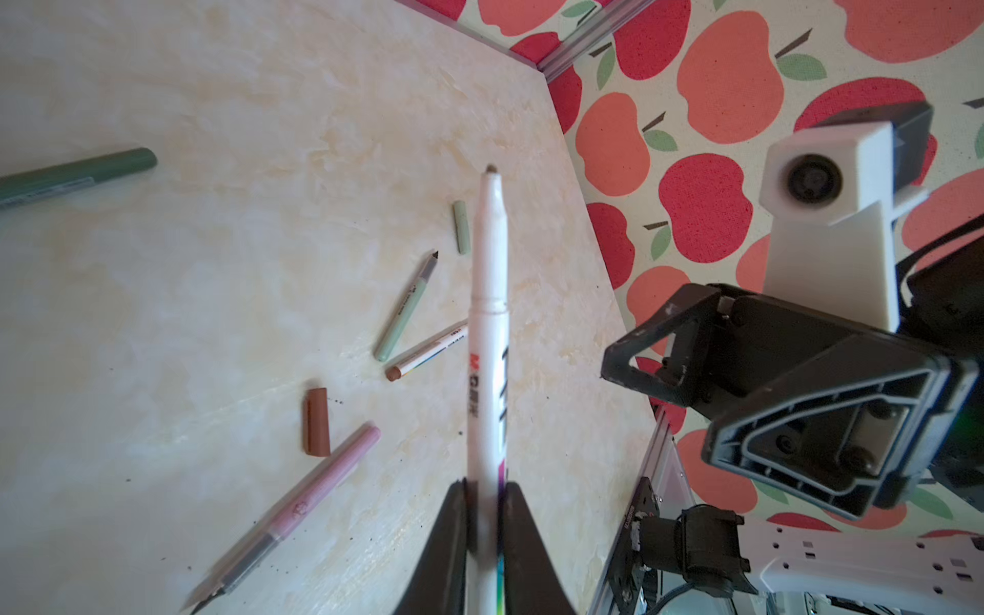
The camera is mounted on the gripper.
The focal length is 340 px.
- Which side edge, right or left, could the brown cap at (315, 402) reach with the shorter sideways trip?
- left
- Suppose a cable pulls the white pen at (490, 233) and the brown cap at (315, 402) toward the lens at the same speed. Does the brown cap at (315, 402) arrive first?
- no
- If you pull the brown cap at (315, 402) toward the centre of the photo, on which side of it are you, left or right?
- right
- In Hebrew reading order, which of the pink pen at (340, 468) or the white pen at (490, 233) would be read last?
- the pink pen
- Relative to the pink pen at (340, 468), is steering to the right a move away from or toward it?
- away from
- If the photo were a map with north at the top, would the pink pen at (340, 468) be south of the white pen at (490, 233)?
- yes
